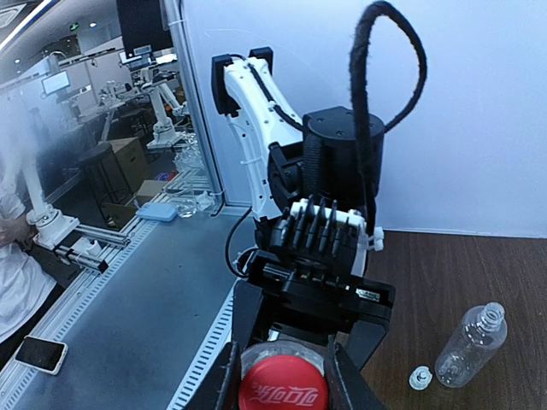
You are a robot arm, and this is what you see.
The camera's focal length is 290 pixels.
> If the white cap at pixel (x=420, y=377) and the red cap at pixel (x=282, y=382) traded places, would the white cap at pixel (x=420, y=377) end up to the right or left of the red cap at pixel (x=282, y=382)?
left
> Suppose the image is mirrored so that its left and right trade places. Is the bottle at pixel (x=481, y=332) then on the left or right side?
left
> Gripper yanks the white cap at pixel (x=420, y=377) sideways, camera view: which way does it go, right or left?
left
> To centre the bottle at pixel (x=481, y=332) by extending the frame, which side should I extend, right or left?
right
